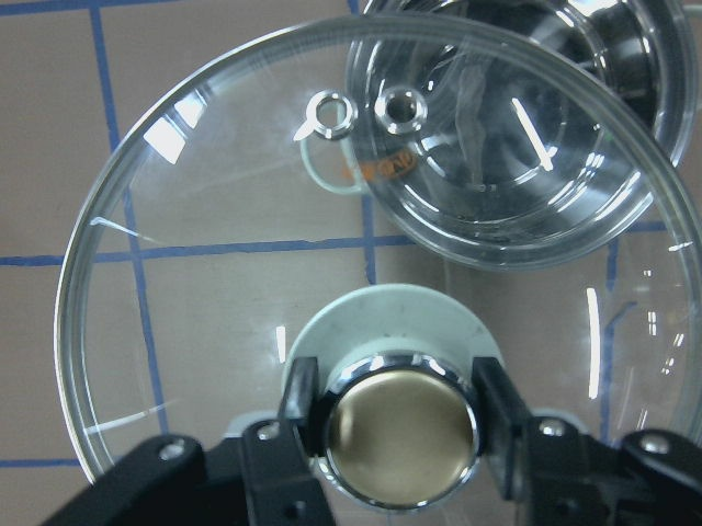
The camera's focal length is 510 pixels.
Measured from the camera, the gold knob at <402, 431> is 12.9cm away.
Pixel <607, 499> has a depth from the camera of 9.7cm.
A string stretched from pixel <208, 324> to pixel <573, 476> would measure 47.8cm.
From where the picture was taken, pixel <119, 498> is about 8.9cm away.
The vector from pixel <74, 506> to pixel <607, 499> has a length of 9.6cm.
Of pixel <422, 285> and pixel <573, 476>, the one farther from the camera is pixel <422, 285>.
Comparing pixel <208, 324> and pixel <299, 355>, the more distant object is pixel <208, 324>.
Judging by eye, pixel <74, 506> is 8.7cm from the camera.
